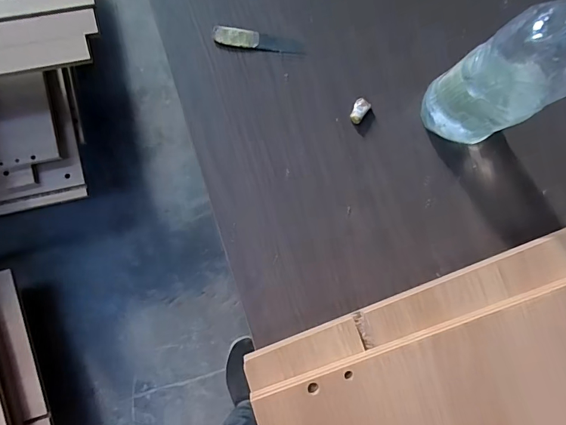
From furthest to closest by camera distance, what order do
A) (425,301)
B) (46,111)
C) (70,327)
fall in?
(70,327), (46,111), (425,301)

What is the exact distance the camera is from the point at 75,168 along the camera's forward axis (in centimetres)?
88.0

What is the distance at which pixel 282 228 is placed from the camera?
1.435 feet

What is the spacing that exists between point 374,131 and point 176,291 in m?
0.772

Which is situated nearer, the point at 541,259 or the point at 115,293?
the point at 541,259

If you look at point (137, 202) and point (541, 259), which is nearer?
point (541, 259)

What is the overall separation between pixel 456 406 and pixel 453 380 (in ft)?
0.070

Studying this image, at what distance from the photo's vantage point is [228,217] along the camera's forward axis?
43.0 cm

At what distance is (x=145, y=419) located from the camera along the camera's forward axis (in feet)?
3.278

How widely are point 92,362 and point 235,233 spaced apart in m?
0.779

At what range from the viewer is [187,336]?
1043mm

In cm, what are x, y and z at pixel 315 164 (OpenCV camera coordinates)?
(3.6, -5.4, 44.8)

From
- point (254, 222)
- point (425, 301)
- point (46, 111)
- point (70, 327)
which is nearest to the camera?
point (425, 301)

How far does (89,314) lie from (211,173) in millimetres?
749

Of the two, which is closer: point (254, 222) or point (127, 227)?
point (254, 222)

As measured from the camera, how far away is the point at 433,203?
1.487 feet

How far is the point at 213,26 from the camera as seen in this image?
0.444 meters

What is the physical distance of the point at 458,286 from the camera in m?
0.375

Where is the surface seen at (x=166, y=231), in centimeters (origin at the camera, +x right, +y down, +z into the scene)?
(-31.1, 5.0, 106.8)

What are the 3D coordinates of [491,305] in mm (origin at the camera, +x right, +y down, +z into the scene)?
(194, 87, 372)

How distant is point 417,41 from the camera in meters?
0.466

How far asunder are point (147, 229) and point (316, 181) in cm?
73.7

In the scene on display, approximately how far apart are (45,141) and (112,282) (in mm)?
378
